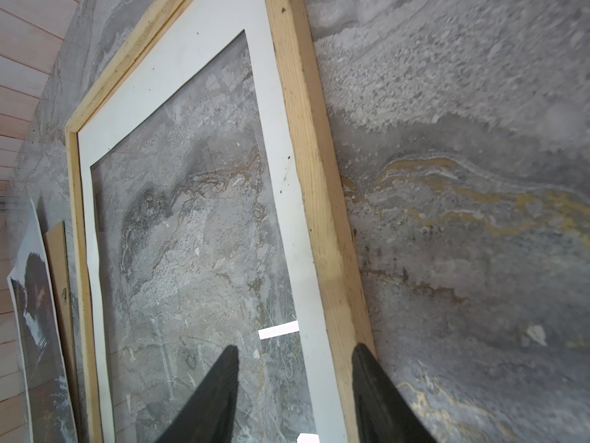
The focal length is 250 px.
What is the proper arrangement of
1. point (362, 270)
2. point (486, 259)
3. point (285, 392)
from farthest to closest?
1. point (285, 392)
2. point (362, 270)
3. point (486, 259)

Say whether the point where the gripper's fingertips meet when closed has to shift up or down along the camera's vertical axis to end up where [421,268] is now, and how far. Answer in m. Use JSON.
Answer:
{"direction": "up", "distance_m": 0.029}

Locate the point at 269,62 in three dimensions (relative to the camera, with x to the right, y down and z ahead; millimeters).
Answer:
(-16, -93, 153)

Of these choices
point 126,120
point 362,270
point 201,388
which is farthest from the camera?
point 126,120

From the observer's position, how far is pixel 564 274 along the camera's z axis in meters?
0.087

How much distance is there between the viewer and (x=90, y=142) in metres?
0.310

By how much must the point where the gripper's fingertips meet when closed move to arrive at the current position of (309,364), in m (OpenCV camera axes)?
(0.009, 0.027, 0.047)

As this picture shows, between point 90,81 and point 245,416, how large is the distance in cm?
39.8

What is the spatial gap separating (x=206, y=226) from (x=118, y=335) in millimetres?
193

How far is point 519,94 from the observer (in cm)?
9.3

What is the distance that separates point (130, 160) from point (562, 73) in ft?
1.036

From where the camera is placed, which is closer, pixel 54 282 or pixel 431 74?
pixel 431 74

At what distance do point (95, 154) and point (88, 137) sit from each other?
0.030 metres

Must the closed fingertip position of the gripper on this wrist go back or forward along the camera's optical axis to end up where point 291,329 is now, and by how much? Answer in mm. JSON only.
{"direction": "forward", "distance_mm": 55}

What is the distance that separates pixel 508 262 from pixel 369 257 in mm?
54

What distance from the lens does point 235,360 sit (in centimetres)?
8.8

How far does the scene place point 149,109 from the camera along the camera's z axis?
0.234 meters

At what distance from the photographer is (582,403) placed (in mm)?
86

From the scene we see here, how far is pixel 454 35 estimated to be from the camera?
0.338 feet

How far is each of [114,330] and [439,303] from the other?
0.331 meters

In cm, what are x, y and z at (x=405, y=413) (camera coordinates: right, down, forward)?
(2.7, 4.5, 6.2)

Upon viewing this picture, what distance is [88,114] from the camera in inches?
11.53

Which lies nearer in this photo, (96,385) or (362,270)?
(362,270)

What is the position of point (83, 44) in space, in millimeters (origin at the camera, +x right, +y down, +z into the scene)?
(-283, -223, 326)

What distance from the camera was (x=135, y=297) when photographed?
0.836ft

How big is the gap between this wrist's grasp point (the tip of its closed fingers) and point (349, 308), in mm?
32

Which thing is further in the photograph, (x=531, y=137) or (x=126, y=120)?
(x=126, y=120)
